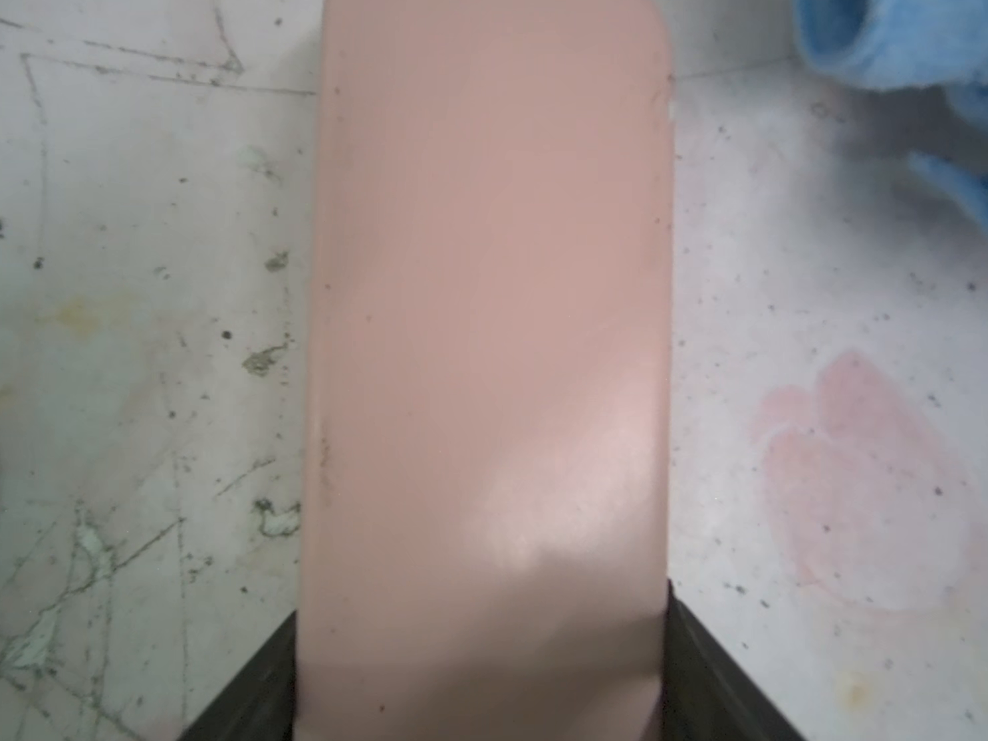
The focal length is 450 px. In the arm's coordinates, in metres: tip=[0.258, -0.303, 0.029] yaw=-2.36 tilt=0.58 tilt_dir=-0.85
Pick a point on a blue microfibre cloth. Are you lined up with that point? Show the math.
Blue microfibre cloth: at (879, 38)
Going straight down, the gripper lands at: (484, 633)
Offset right in the image ≈ 0.067 m
Offset up in the image ≈ 0.103 m
Image right, in the arm's axes = (cos(yaw), sin(yaw)) = (cos(-2.36), sin(-2.36)) = (-0.710, -0.704)
Image up, in the arm's axes = (-sin(yaw), cos(yaw)) = (0.704, -0.710)
Move = offset right × image right + offset up × image up = 0.067 × (-0.710, -0.704) + 0.103 × (0.704, -0.710) = (0.025, -0.120) m
Target = tip + move = (0.258, -0.303) + (0.025, -0.120) = (0.283, -0.423) m
Length of the move = √(0.025² + (-0.120)²) = 0.123 m
Lined up (within 0.02 m)? 0.123 ≥ 0.02, so no
